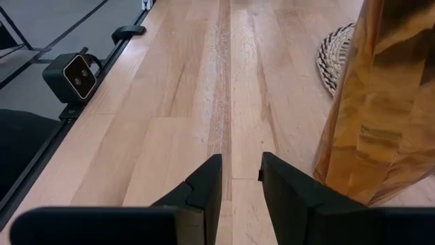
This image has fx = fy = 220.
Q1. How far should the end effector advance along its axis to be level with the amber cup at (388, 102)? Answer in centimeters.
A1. 1.8 cm.

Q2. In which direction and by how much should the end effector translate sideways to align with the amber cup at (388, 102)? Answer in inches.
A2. Right 3.2 in.

